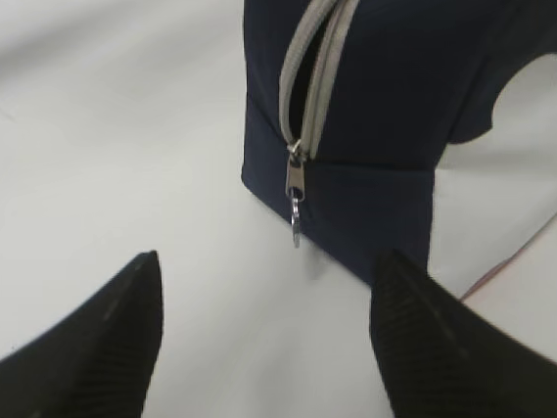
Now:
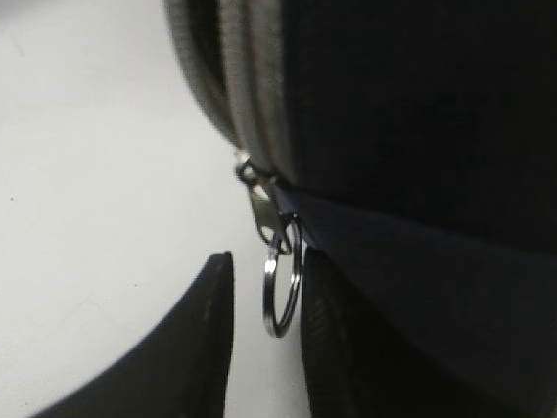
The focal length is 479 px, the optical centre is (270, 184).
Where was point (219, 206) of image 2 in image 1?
[214, 211]
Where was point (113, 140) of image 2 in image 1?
[116, 176]
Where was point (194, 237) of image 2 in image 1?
[201, 232]
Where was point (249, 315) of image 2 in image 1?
[253, 272]
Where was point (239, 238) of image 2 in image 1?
[234, 229]
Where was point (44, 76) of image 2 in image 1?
[36, 133]
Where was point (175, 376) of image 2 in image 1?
on the gripper
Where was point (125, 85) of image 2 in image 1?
[113, 136]
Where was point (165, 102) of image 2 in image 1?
[151, 146]
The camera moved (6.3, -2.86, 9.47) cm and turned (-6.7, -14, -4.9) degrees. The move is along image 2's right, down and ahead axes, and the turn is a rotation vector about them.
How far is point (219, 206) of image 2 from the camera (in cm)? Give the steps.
Match in image 1: (214, 211)
Lens distortion: small
Corrected for the turn = (214, 211) rotated by (6.7, 14, 4.9) degrees = (332, 155)
Parallax in x = 332 - 219 = 113 px
Pixels from centre = 332 - 270 = 62 px
Depth = (focal length * move right - pixels from centre * move ahead) / parallax = (479 * 6.3 - 62 * 9.47) / 113 = (3017.7 - 587.14) / 113 = 2430.56 / 113 = 21.5 cm
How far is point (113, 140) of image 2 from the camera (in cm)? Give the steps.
Match in image 1: (116, 176)
Lens distortion: small
Corrected for the turn = (116, 176) rotated by (6.7, 14, 4.9) degrees = (241, 113)
Parallax in x = 241 - 113 = 128 px
Pixels from centre = 241 - 270 = -29 px
Depth = (focal length * move right - pixels from centre * move ahead) / parallax = (479 * 6.3 - (-29) * 9.47) / 128 = (3017.7 - (-274.63)) / 128 = 3292.33 / 128 = 25.7 cm
